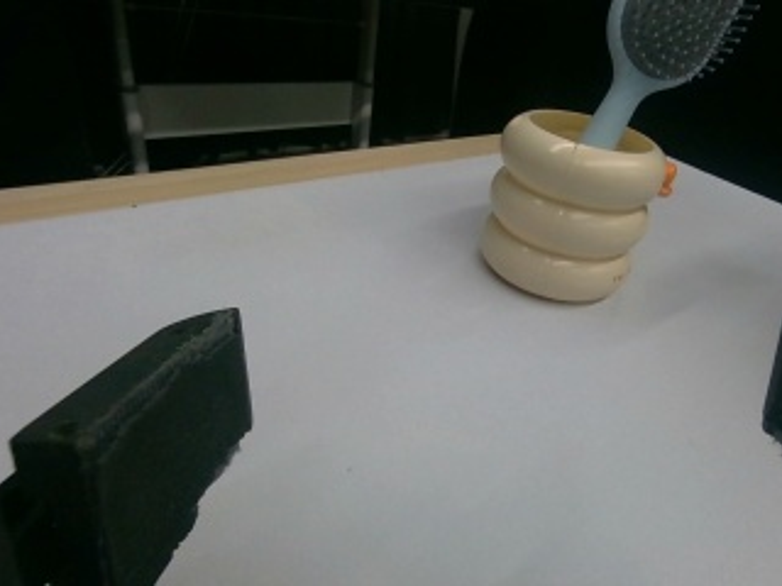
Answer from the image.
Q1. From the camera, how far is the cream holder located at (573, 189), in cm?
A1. ~29.6 cm

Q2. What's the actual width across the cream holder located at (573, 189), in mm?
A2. ~98 mm

